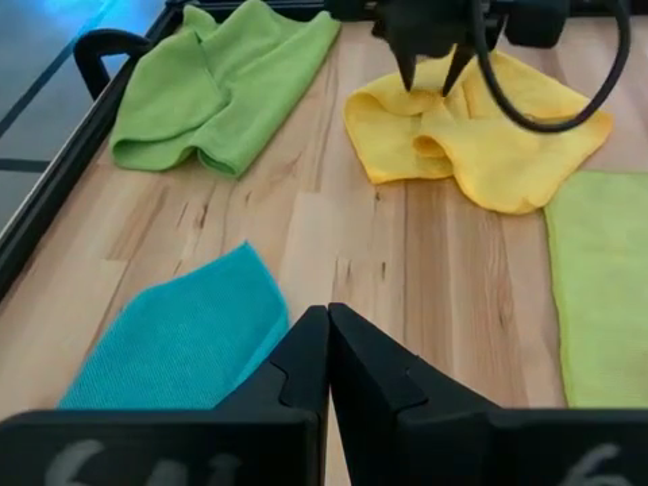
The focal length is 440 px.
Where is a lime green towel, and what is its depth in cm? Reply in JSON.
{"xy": [219, 83], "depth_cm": 51.2}
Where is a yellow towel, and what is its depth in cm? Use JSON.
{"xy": [425, 135], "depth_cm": 37.9}
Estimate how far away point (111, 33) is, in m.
0.535
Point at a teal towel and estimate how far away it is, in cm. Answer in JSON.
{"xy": [197, 330], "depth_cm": 32.2}
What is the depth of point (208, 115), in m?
0.472
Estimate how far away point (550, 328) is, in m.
0.299
